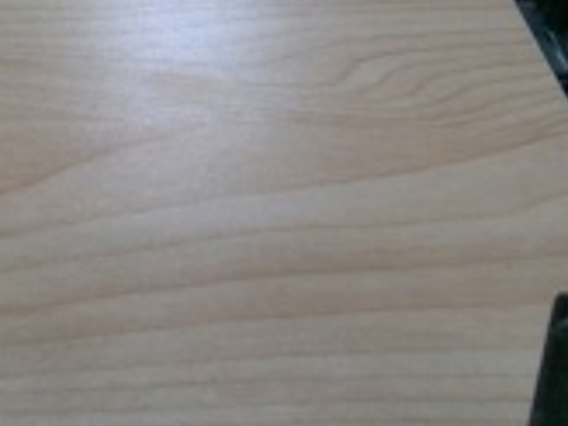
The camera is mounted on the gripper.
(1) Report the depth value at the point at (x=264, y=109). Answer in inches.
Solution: 7.3
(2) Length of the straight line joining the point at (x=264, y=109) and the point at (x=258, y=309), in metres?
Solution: 0.059
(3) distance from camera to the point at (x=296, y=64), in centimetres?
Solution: 19.9
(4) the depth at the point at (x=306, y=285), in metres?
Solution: 0.151
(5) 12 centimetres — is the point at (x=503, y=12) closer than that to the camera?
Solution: no
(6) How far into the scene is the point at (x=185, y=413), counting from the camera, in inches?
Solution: 5.0
